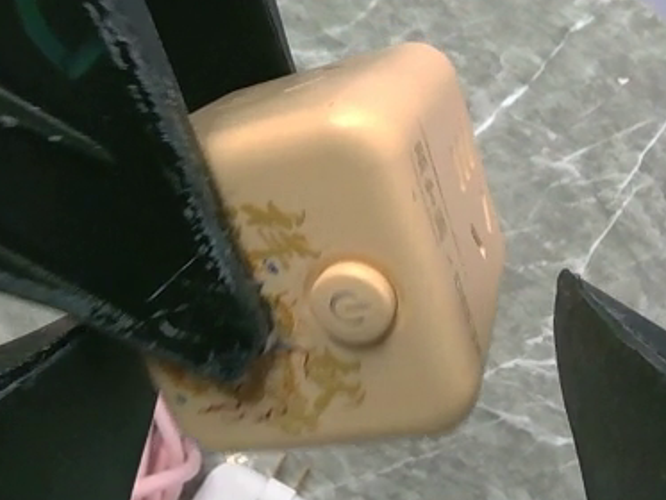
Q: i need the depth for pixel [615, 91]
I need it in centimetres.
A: Depth: 51.2 cm.
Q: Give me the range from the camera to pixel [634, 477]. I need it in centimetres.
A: 9.9 cm.
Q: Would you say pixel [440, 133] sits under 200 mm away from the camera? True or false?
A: True.
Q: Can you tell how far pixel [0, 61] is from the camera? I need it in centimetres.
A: 9.3 cm.
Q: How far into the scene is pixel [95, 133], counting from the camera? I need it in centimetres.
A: Around 9.5 cm.
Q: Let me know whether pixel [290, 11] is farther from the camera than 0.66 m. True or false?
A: False.
